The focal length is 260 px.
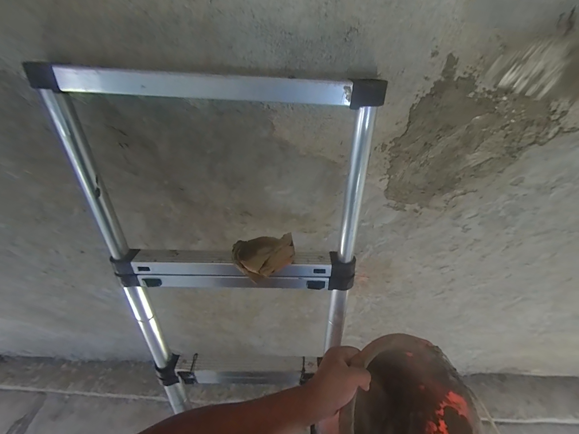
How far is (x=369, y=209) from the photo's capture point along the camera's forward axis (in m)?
0.521

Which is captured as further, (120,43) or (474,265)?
(474,265)

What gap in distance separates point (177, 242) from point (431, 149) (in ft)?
1.886

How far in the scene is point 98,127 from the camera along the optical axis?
39.5 centimetres

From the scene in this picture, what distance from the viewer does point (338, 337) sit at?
1.813ft

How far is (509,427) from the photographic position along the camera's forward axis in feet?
5.042

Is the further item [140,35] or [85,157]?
[85,157]

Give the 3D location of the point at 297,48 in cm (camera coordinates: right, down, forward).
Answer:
(1.0, -19.6, 30.7)

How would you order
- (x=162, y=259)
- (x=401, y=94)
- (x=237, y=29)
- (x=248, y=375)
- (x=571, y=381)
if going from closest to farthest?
1. (x=237, y=29)
2. (x=401, y=94)
3. (x=162, y=259)
4. (x=248, y=375)
5. (x=571, y=381)

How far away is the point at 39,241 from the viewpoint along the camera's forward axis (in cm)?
66.5

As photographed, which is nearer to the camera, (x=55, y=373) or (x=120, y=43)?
(x=120, y=43)

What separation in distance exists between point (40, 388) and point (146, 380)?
633mm

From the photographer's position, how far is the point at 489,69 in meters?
0.314

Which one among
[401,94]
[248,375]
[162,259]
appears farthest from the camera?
[248,375]

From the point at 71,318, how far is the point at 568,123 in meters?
1.590

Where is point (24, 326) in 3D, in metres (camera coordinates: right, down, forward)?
(-1.265, 0.520, 1.261)

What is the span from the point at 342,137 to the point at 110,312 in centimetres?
111.5

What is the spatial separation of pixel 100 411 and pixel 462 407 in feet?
6.844

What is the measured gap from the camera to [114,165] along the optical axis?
45.8cm

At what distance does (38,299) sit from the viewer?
976mm

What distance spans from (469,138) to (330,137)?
0.662ft

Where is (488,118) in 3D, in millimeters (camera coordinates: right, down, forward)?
(271, -135, 361)

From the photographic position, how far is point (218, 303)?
0.979 metres
